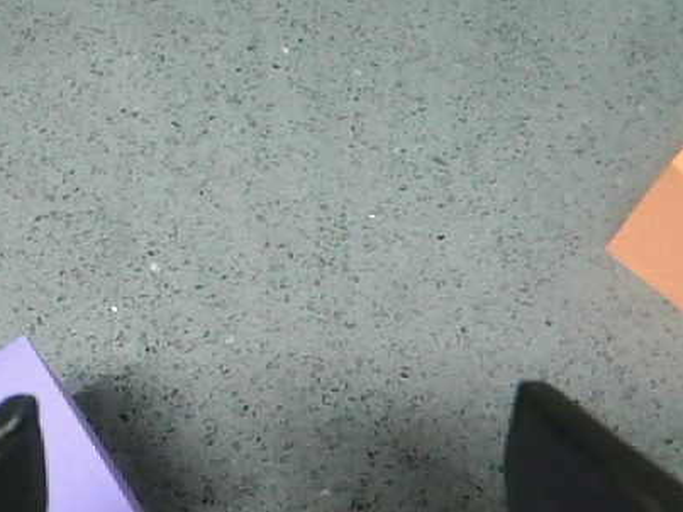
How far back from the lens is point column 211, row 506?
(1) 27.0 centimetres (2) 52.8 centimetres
(1) 27.0 centimetres
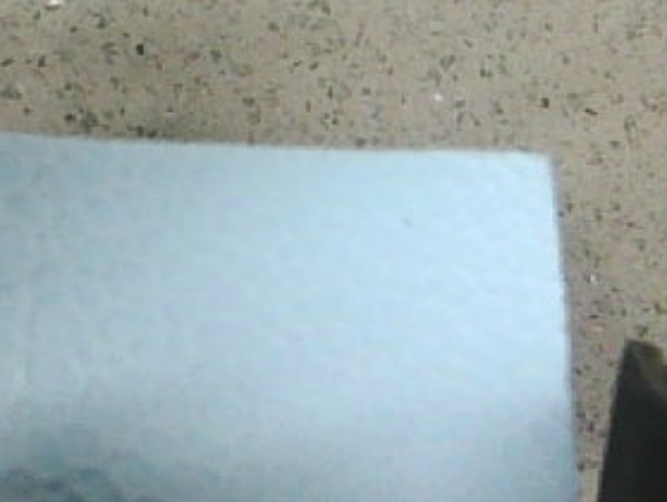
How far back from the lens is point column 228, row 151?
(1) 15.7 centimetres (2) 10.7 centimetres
(2) 10.7 centimetres
